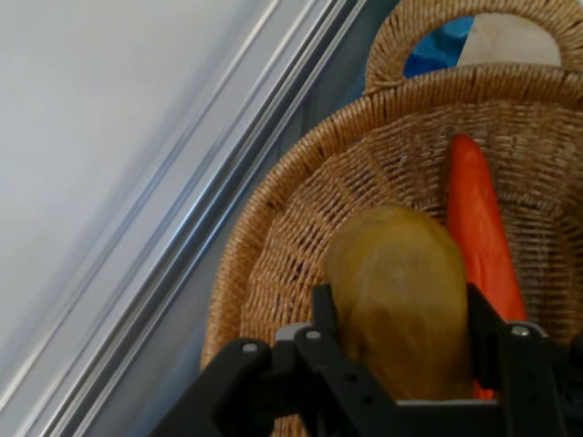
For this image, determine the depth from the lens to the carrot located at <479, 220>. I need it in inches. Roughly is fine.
The camera is 12 in from the carrot located at <479, 220>.
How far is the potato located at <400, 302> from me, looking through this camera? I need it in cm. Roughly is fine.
It's roughly 15 cm from the lens.
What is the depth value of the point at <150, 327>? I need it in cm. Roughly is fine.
I'd estimate 42 cm.
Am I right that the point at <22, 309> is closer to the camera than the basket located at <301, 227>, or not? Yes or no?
no
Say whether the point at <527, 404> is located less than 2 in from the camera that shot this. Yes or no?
no
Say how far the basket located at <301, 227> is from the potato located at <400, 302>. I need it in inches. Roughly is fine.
Roughly 7 in in a straight line.
